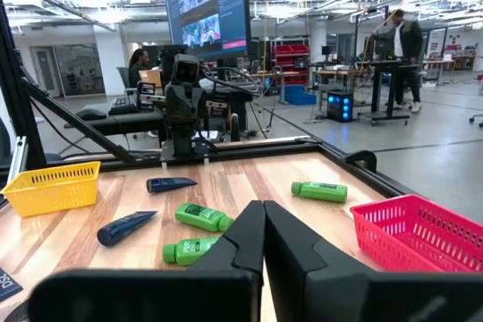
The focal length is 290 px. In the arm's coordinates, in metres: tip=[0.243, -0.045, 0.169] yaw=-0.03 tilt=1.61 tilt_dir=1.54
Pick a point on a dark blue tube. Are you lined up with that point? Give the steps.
Dark blue tube: pixel (113, 233)
Spot straight below the gripper: below the picture
Gap right in the picture: about -0.199 m
Gap up in the picture: about 0.275 m
Picture right, in the arm's axes = (cos(yaw), sin(yaw)) = (cos(-0.03), sin(-0.03)) = (1.000, -0.030)
Picture up, in the arm's axes = (-sin(yaw), cos(yaw)) = (0.030, 1.000)
Move = gap right * picture right + gap up * picture up = -0.199 * (1.000, -0.030) + 0.275 * (0.030, 1.000) = (-0.191, 0.281) m
Goal = tip + move = (0.243, -0.045) + (-0.191, 0.281) = (0.052, 0.236) m
Length of the move = sqrt((-0.191)^2 + 0.281^2) = 0.340 m
Lined up (within 0.02 m)? 0.340 >= 0.02, so no
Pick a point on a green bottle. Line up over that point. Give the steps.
Green bottle: pixel (182, 254)
Spot straight below the gripper: below the picture
Gap right in the picture: about -0.087 m
Gap up in the picture: about 0.221 m
Picture right, in the arm's axes = (cos(yaw), sin(yaw)) = (cos(-0.03), sin(-0.03)) = (1.000, -0.030)
Picture up, in the arm's axes = (-sin(yaw), cos(yaw)) = (0.030, 1.000)
Move = gap right * picture right + gap up * picture up = -0.087 * (1.000, -0.030) + 0.221 * (0.030, 1.000) = (-0.080, 0.224) m
Goal = tip + move = (0.243, -0.045) + (-0.080, 0.224) = (0.163, 0.179) m
Length of the move = sqrt((-0.080)^2 + 0.224^2) = 0.238 m
Already lined up (within 0.02 m)? 0.238 >= 0.02, so no
